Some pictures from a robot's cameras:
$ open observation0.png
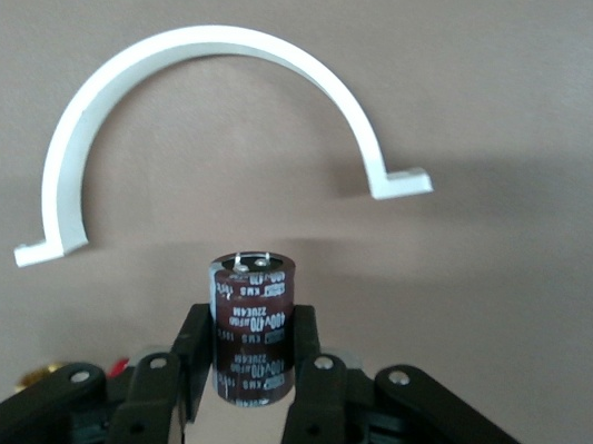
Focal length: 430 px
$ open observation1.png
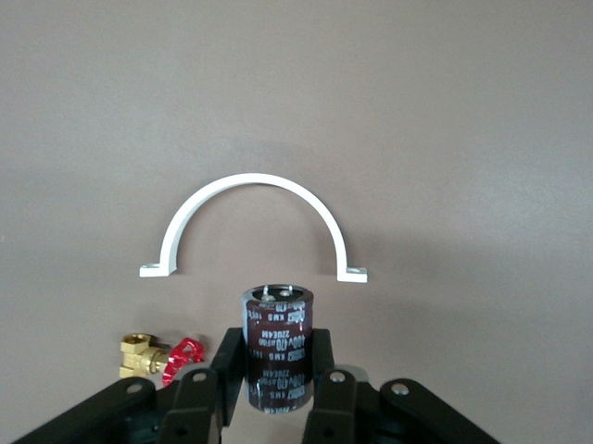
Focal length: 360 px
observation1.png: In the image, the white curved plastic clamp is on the left.
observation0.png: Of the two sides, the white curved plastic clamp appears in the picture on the left.
